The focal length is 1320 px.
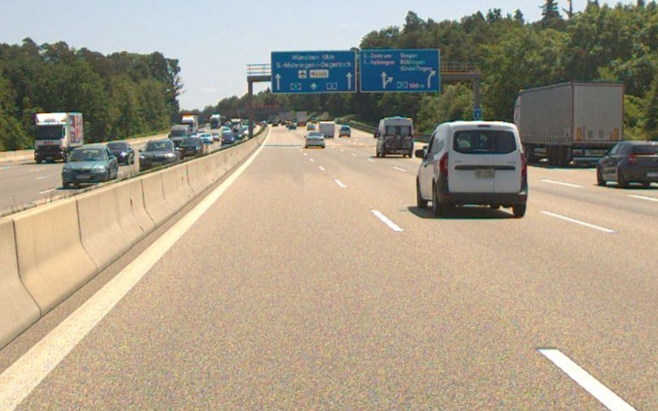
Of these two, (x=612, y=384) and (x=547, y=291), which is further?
(x=547, y=291)

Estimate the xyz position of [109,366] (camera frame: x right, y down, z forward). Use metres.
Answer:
(-1.46, 1.02, 8.84)

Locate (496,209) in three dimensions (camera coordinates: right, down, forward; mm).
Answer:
(3477, 91, 27488)

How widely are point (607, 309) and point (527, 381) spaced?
3667mm

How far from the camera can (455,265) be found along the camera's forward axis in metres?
16.1

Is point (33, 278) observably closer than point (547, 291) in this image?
Yes

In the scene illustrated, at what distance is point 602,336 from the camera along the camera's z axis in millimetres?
10383

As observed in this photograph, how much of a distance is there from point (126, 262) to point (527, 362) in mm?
7888

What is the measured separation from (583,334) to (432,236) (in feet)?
32.3

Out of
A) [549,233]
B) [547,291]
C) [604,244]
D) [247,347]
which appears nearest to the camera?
[247,347]

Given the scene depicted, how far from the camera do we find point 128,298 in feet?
40.9

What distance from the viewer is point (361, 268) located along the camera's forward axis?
15.5 m

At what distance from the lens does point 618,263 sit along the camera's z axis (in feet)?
53.4

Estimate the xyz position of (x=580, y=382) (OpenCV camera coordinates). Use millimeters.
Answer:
(1595, 1073, 8460)

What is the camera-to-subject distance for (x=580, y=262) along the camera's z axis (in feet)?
53.2

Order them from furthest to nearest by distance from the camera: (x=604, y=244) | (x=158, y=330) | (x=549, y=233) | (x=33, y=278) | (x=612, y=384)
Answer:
(x=549, y=233) > (x=604, y=244) > (x=33, y=278) > (x=158, y=330) > (x=612, y=384)

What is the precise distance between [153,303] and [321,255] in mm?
5177

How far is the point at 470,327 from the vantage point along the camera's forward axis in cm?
1077

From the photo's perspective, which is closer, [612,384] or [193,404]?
[193,404]

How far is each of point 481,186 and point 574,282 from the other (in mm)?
10070

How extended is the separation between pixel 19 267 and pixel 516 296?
4.81m

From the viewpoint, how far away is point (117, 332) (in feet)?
34.0

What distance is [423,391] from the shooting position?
8.12 m
